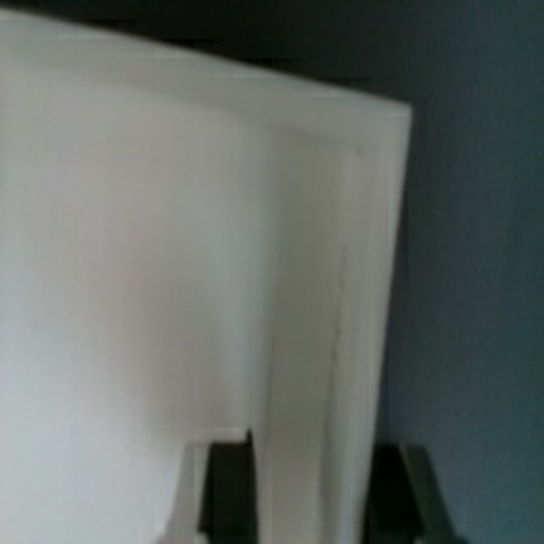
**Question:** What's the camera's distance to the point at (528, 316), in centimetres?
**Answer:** I'd estimate 19 centimetres.

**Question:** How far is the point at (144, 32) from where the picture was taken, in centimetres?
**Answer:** Estimated at 17 centimetres.

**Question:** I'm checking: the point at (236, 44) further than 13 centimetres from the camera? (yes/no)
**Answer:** Yes.

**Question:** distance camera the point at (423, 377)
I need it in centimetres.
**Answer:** Approximately 19 centimetres.

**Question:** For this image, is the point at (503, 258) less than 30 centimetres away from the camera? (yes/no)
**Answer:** Yes.

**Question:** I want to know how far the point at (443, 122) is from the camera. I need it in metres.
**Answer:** It's 0.18 metres away.

